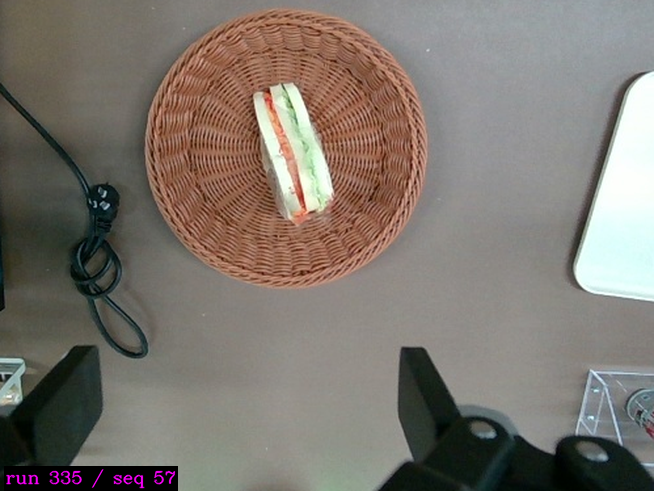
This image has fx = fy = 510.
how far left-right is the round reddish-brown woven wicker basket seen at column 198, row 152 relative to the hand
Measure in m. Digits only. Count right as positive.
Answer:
-0.090
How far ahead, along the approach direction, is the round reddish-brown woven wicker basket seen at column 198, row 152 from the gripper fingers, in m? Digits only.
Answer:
0.418
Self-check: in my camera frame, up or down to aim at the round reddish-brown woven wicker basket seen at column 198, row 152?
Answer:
up
